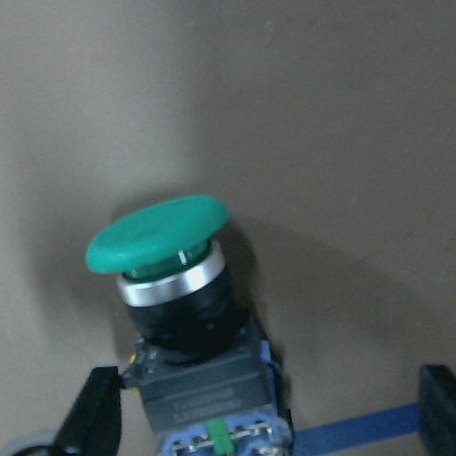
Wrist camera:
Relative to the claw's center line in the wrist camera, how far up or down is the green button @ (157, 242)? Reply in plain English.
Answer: In the gripper frame, the vertical correction needed to align with the green button @ (157, 242) is 49 mm up.
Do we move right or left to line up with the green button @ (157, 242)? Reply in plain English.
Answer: Relative to my fingers, the green button @ (157, 242) is on my left.
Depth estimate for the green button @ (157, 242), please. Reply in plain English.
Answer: Seen from the camera, the green button @ (157, 242) lies at a depth of 124 mm.
